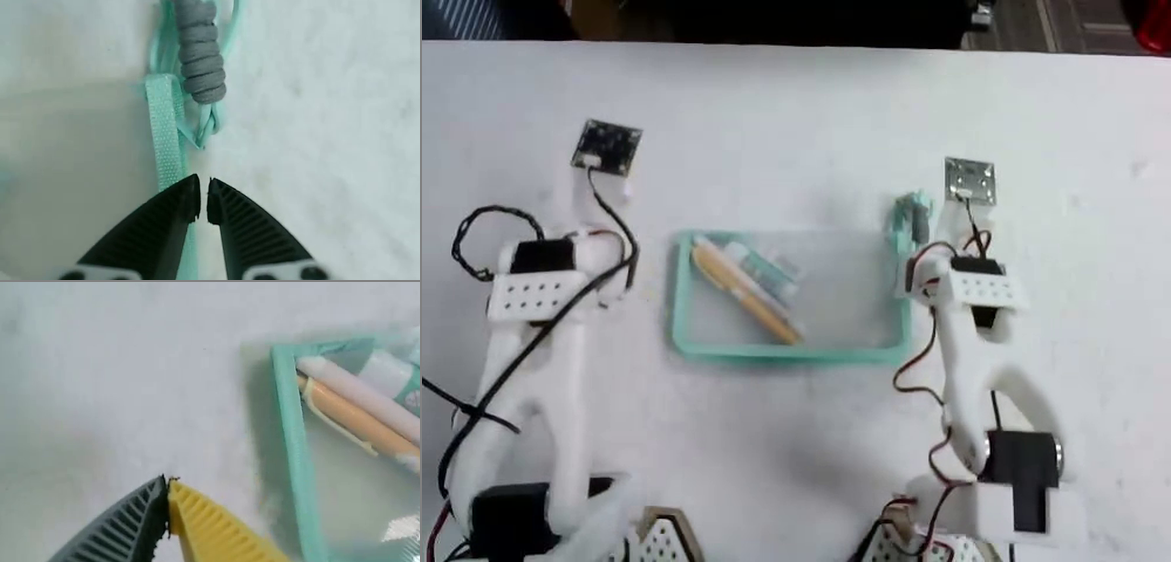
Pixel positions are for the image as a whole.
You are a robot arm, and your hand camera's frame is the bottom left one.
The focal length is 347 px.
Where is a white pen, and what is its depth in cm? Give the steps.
Pixel: (376, 405)
Opposite edges: (365, 410), (378, 390)
Apparent size = √((378 - 365)² + (410 - 390)²) = 24 px
Real size ≈ 1.2 cm
Depth = focal length · real size / apparent size = 347 · 1.2 / 24 = 17.3 cm
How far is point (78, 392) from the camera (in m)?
0.213
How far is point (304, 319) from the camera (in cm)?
20.2
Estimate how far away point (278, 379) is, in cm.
18.9
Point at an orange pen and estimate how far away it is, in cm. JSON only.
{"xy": [352, 434], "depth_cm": 18.2}
